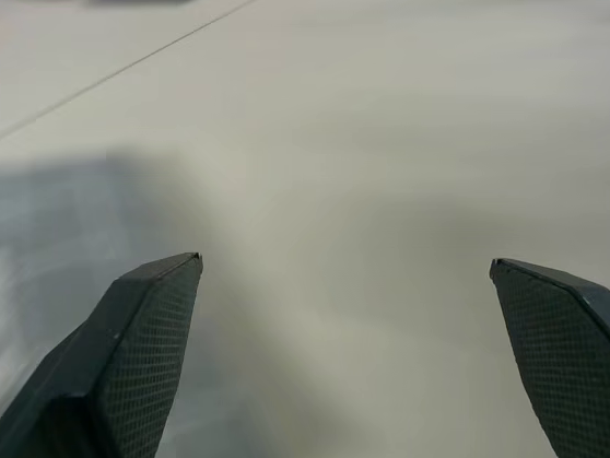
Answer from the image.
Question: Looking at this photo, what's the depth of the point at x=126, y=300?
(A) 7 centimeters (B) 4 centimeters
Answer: A

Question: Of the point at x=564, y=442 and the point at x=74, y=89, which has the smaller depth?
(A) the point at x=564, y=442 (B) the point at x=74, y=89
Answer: A

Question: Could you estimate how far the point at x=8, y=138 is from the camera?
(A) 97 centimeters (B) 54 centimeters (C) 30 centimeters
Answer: C

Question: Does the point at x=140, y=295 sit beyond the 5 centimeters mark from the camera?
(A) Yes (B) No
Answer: A

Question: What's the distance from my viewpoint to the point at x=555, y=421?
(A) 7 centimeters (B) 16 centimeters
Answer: A

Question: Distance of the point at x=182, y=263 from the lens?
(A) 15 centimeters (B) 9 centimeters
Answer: B

